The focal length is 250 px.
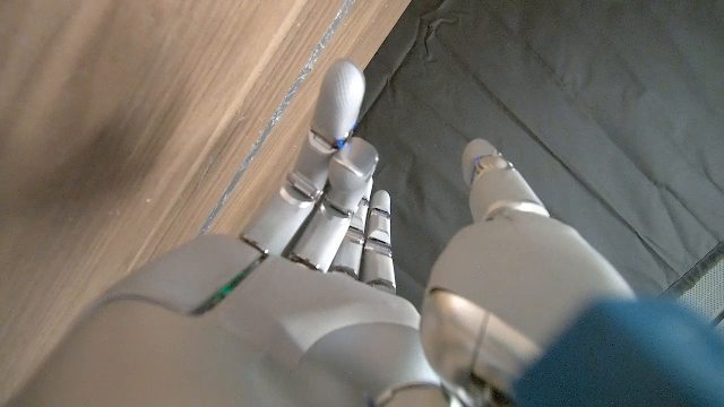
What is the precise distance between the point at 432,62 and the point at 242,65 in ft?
1.398

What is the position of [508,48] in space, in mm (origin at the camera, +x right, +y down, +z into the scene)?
(273, -292, 484)

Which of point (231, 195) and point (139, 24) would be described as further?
point (231, 195)

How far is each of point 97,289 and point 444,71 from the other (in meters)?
0.560

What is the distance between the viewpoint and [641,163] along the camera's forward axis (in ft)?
1.652

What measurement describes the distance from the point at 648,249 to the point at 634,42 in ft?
1.251

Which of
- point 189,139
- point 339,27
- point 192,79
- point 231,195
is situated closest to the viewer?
point 192,79

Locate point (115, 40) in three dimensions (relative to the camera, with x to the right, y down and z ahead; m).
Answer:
(-0.097, -0.062, 0.098)

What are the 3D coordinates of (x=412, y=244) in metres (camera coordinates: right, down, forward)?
(0.099, 0.064, 0.540)

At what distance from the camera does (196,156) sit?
193 mm

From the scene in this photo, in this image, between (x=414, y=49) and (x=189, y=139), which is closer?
(x=189, y=139)

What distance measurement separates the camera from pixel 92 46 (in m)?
0.093

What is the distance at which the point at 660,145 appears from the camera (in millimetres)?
497

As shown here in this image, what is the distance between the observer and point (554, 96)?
0.492 meters

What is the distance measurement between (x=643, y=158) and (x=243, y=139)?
718 mm

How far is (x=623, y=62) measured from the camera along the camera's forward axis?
0.477 metres

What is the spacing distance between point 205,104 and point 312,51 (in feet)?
0.433

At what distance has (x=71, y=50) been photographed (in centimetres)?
8.8

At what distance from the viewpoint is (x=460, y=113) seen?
501 millimetres

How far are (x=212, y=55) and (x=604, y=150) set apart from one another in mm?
668

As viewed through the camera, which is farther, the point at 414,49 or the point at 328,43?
the point at 414,49

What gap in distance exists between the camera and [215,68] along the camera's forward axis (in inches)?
5.98

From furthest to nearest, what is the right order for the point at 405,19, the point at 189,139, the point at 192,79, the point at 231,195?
the point at 405,19 > the point at 231,195 > the point at 189,139 > the point at 192,79
